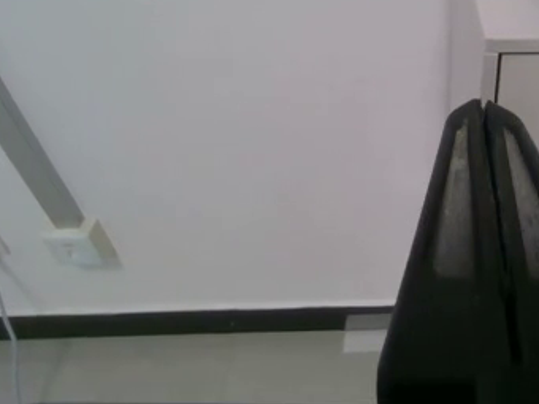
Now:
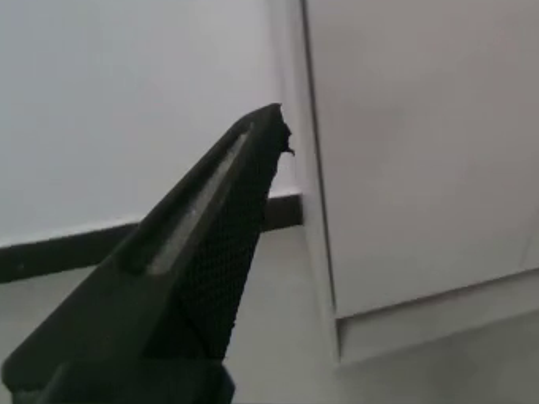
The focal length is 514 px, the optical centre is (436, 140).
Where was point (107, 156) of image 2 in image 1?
[309, 260]
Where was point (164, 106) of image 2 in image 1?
[356, 233]
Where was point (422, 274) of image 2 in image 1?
out of view
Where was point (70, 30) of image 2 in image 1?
[305, 182]
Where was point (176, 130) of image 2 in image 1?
[361, 248]
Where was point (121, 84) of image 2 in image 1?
[330, 216]
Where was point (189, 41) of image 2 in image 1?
[384, 194]
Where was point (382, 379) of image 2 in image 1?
out of view
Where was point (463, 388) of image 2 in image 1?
out of view
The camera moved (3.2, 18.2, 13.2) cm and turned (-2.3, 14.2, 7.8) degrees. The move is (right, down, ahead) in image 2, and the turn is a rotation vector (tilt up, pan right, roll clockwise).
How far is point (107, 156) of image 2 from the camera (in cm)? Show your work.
Match in image 1: (309, 260)
Lens distortion: small
With the camera's turn undone = (309, 260) rotated by (2.3, -14.2, -7.8) degrees = (183, 275)
Disparity in y = 275 - 156 = 119 px
Pixels from centre = 275 - 140 = 135 px
Depth = (focal length * move down - pixels from centre * move ahead) / disparity = (514 * 18.2 - 135 * 13.2) / 119 = (9354.8 - 1782) / 119 = 7572.8 / 119 = 63.6 cm
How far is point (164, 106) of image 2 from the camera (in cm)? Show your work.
Match in image 1: (356, 233)
Lens distortion: small
With the camera's turn undone = (356, 233) rotated by (2.3, -14.2, -7.8) degrees = (232, 237)
Disparity in y = 237 - 106 = 131 px
Pixels from centre = 237 - 140 = 97 px
Depth = (focal length * move down - pixels from centre * move ahead) / disparity = (514 * 18.2 - 97 * 13.2) / 131 = (9354.8 - 1280.4) / 131 = 8074.4 / 131 = 61.6 cm
